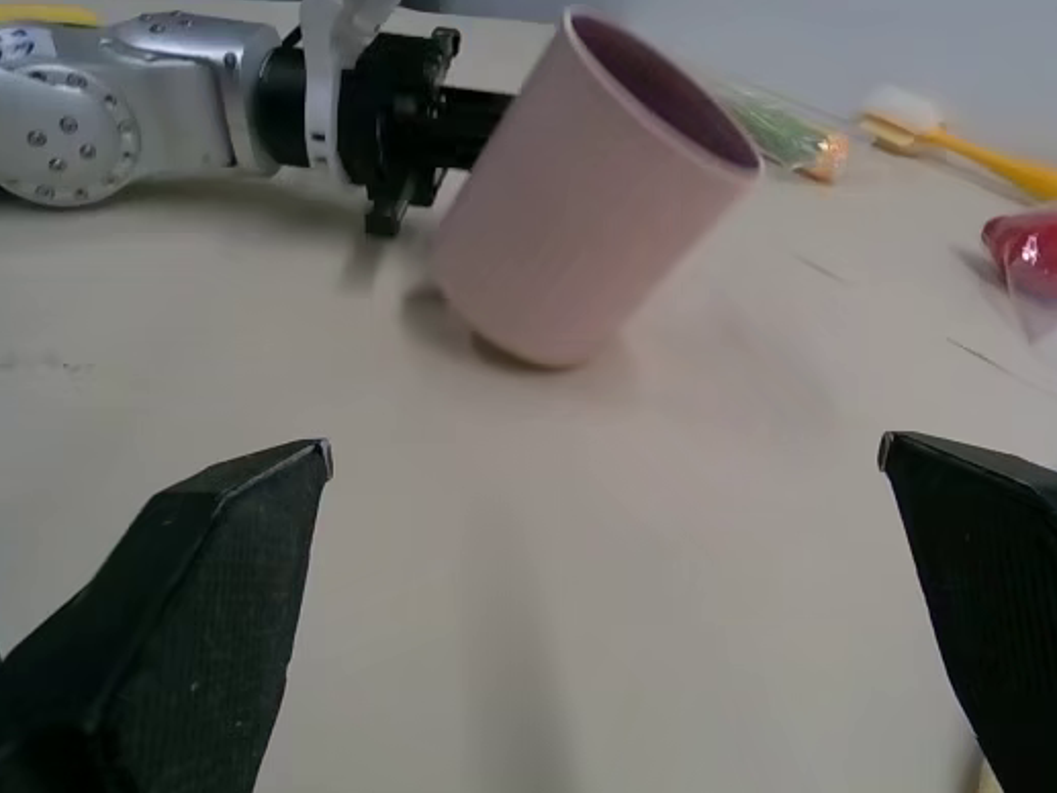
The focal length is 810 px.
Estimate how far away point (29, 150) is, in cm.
28.4
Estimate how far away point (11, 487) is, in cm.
19.3
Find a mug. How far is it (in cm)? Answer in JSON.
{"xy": [575, 193], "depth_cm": 24.5}
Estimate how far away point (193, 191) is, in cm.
34.5
